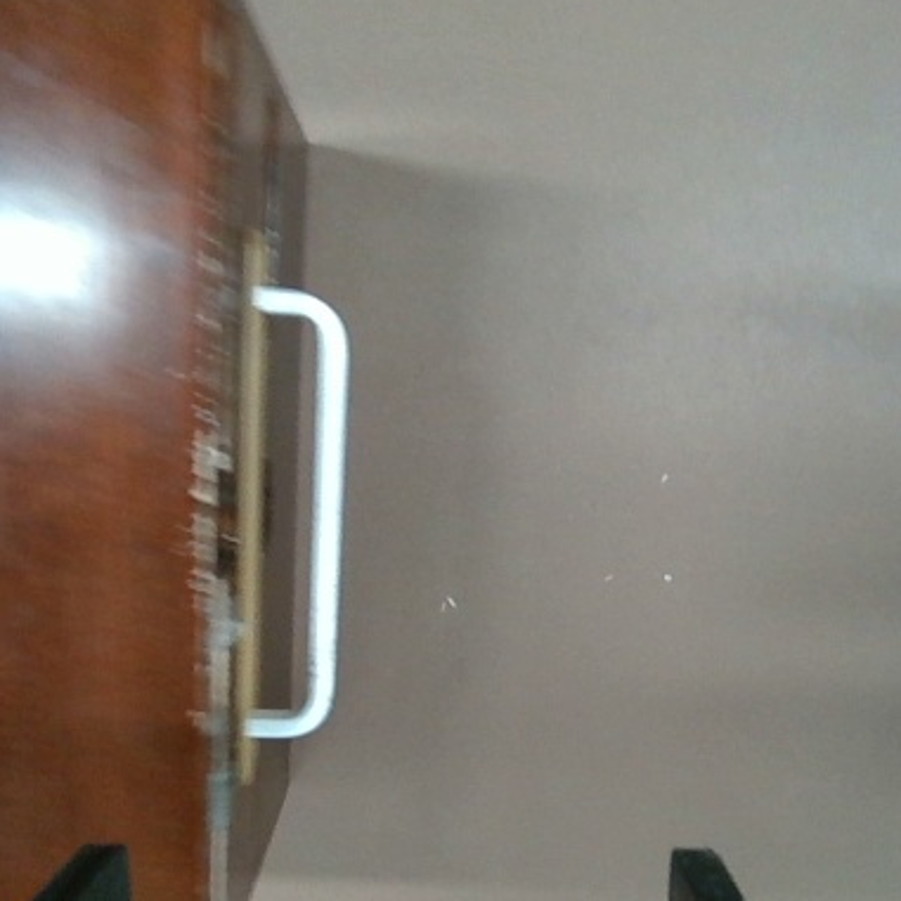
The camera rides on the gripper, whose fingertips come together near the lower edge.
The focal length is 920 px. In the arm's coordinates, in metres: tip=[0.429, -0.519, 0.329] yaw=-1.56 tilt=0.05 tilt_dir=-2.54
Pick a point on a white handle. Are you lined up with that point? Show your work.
White handle: pixel (284, 303)
Spot straight below the gripper: (421, 585)
Offset right in the picture: about -0.044 m
Offset up in the picture: about 0.129 m
Picture right, in the arm's axes = (cos(yaw), sin(yaw)) = (cos(-1.56), sin(-1.56)) = (0.011, -1.000)
Picture up, in the arm's axes = (-sin(yaw), cos(yaw)) = (1.000, 0.011)
Move = offset right * picture right + offset up * picture up = -0.044 * (0.011, -1.000) + 0.129 * (1.000, 0.011) = (0.129, 0.045) m
New position = tip + move = (0.429, -0.519) + (0.129, 0.045) = (0.558, -0.474) m
Length of the move = sqrt(0.129^2 + 0.045^2) = 0.137 m
Lined up (within 0.02 m)? 0.137 >= 0.02, so no
